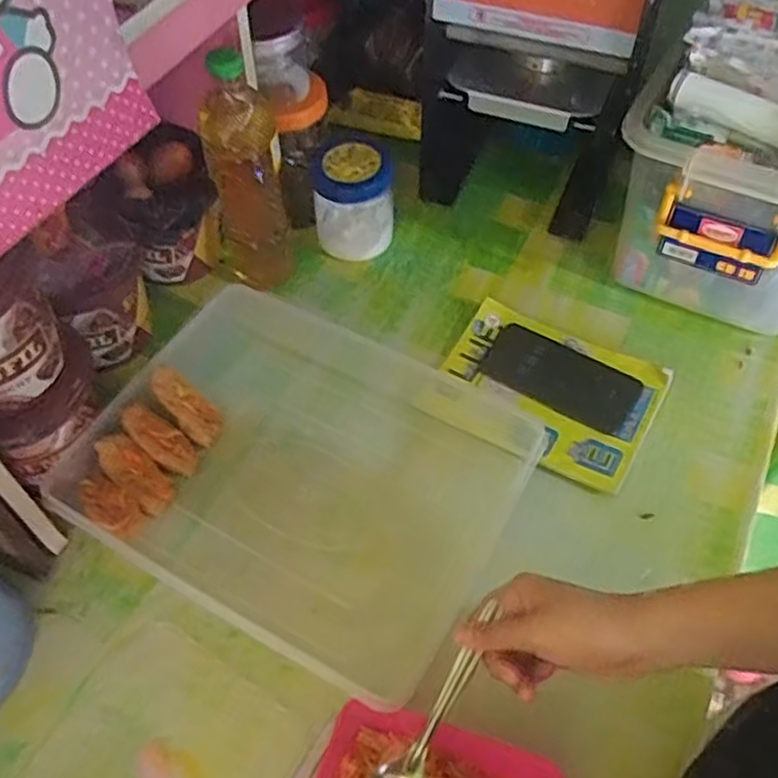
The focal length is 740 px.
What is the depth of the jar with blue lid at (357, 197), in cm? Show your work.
Opposite edges: (349, 133), (352, 262)
Real size parallel to the image plane ≈ 14.8 cm
Size in pixels = √((352 − 349)² + (262 − 133)²) = 129 px
Depth = focal length × real size ÷ size in pixels = 740 × 14.8 ÷ 129 = 84.9 cm
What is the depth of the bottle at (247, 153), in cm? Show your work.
Opposite edges: (221, 47), (268, 288)
Real size parallel to the image plane ≈ 24.7 cm
Size in pixels = √((268 − 221)² + (288 − 47)²) = 246 px
Depth = focal length × real size ÷ size in pixels = 740 × 24.7 ÷ 246 = 74.3 cm
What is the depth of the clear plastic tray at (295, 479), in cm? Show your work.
Opposite edges: (122, 391), (472, 590)
Real size parallel to the image plane ≈ 36.5 cm
Size in pixels = √((472 − 122)² + (590 − 391)²) = 403 px
Depth = focal length × real size ÷ size in pixels = 740 × 36.5 ÷ 403 = 67.0 cm
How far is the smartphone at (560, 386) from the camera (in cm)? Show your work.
Opposite edges: (490, 345), (632, 411)
Real size parallel to the image plane ≈ 15.9 cm
Size in pixels = √((632 − 490)² + (411 − 345)²) = 157 px
Depth = focal length × real size ÷ size in pixels = 740 × 15.9 ÷ 157 = 74.9 cm
